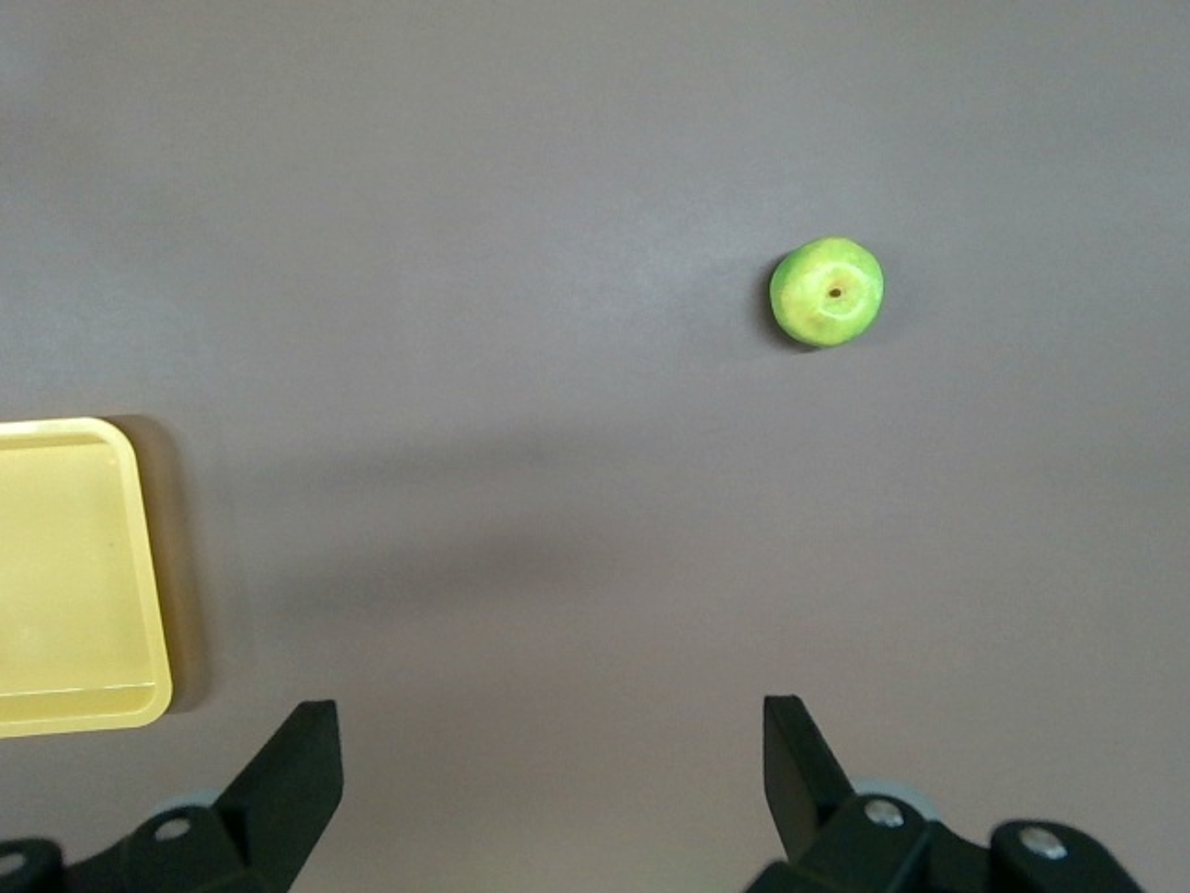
the green apple seen at (828,287) broader than 60 mm
(Y/N)
Y
How far into the scene is the green apple seen at (828,287), counting from the camera? [millimeters] Just the number.
527
